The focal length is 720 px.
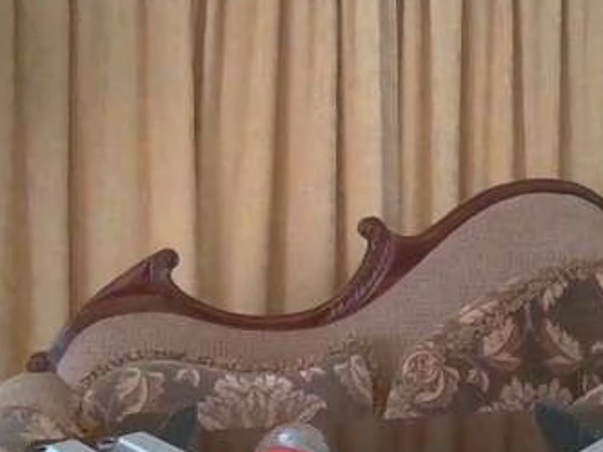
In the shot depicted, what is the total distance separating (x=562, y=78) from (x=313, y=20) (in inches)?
37.82

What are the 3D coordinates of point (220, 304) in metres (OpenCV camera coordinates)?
(-0.275, 0.268, 2.463)

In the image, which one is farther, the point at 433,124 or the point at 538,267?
the point at 433,124

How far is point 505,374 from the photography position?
171.2 cm

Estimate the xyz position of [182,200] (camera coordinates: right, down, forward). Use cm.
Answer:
(-39.0, -8.3, 238.2)

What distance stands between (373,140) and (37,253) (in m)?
1.17

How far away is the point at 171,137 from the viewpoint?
93.66 inches

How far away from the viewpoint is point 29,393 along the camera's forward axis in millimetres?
1642

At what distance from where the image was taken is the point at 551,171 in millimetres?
2650

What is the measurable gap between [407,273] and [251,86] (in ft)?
2.89

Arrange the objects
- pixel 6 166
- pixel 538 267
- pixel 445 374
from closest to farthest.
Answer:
pixel 445 374
pixel 538 267
pixel 6 166

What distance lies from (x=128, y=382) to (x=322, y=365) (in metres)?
0.46

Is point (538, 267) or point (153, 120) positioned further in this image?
point (153, 120)

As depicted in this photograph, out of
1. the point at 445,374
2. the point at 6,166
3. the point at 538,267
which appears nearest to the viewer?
the point at 445,374

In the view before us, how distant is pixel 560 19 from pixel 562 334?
54.93 inches

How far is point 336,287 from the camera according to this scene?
2.46 meters

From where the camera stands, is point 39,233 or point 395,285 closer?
point 395,285

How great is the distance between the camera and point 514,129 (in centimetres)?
262.8

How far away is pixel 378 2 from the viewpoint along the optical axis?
2.47 meters

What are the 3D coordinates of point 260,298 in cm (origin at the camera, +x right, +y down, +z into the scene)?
(-13.9, 25.1, 247.1)

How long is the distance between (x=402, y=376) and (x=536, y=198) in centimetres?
68.9

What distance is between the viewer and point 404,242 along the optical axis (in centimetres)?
200.3

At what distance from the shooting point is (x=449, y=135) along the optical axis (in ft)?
8.42
